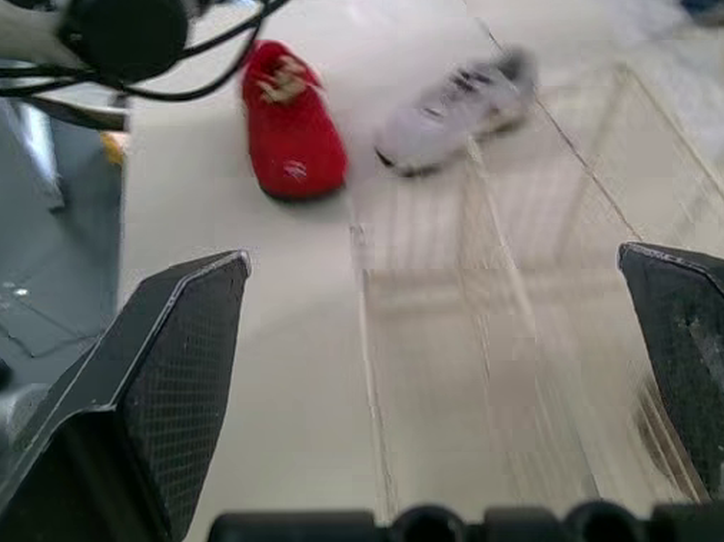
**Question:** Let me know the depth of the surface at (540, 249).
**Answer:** The camera is 0.406 metres from the surface at (540, 249).

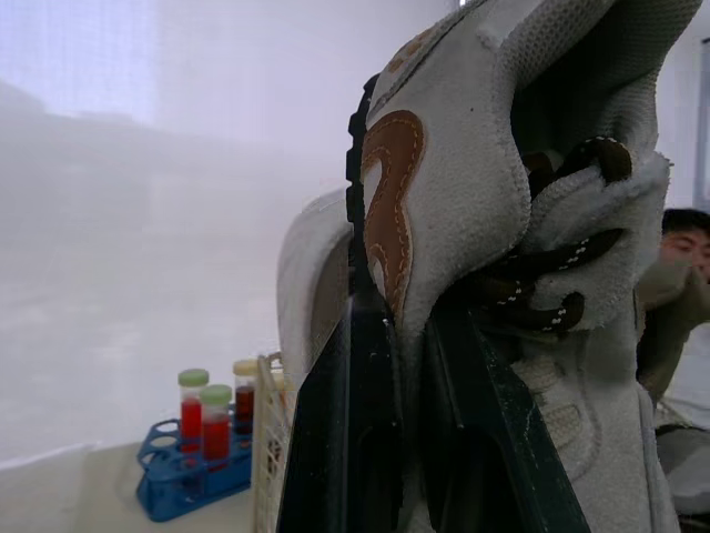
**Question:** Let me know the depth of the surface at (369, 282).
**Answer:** The camera is 0.080 metres from the surface at (369, 282).

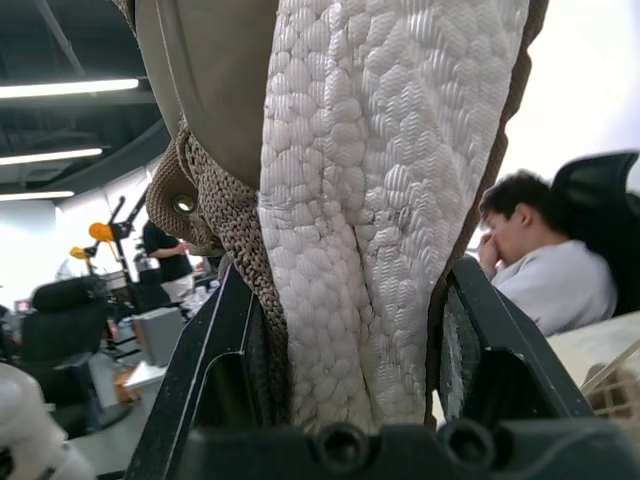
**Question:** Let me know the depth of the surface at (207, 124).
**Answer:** The camera is 0.074 metres from the surface at (207, 124).

